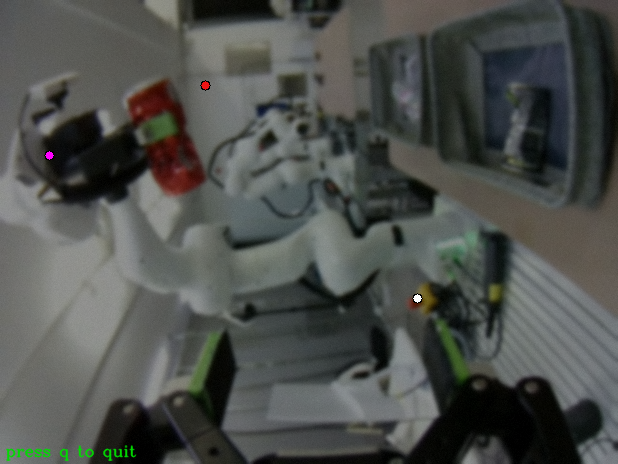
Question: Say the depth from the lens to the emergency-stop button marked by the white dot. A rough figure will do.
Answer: The range from the camera to the emergency-stop button marked by the white dot is 107 cm.

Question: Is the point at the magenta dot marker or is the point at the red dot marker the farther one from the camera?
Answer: Of the point at the magenta dot marker and the point at the red dot marker, the more distant from the viewpoint is the point at the red dot marker.

